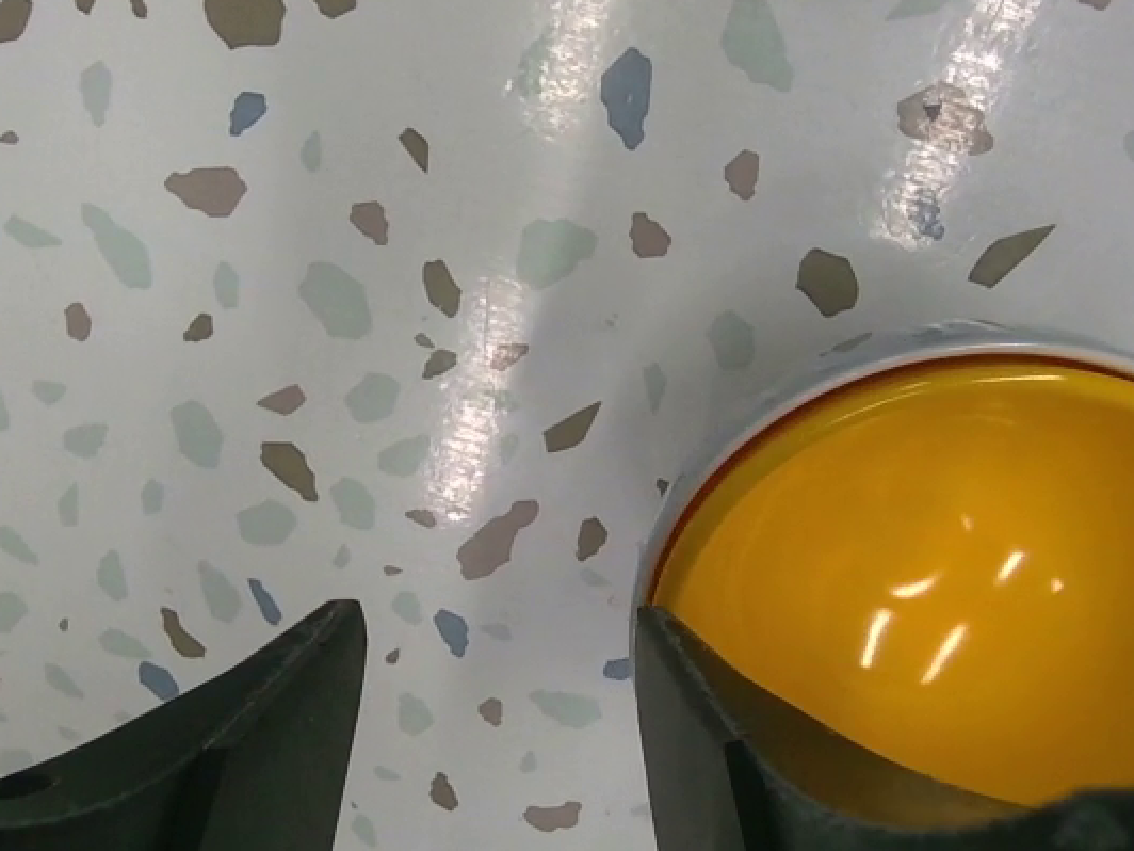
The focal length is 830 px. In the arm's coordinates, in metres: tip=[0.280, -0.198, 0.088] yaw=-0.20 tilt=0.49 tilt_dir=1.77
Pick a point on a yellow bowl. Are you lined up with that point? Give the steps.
Yellow bowl: at (953, 559)
Spot straight below the gripper: (568, 469)
Error right in the picture ≈ 0.084 m
Error up in the picture ≈ 0.004 m
Picture right, in the arm's axes = (cos(yaw), sin(yaw)) = (cos(-0.20), sin(-0.20)) = (0.980, -0.199)
Picture up, in the arm's axes = (-sin(yaw), cos(yaw)) = (0.199, 0.980)
Move = error right * picture right + error up * picture up = 0.084 * (0.980, -0.199) + 0.004 * (0.199, 0.980) = (0.083, -0.013) m
Goal = tip + move = (0.280, -0.198) + (0.083, -0.013) = (0.363, -0.211) m
Length of the move = sqrt(0.083^2 + (-0.013)^2) = 0.084 m
Lined up (within 0.02 m)? 0.084 >= 0.02, so no
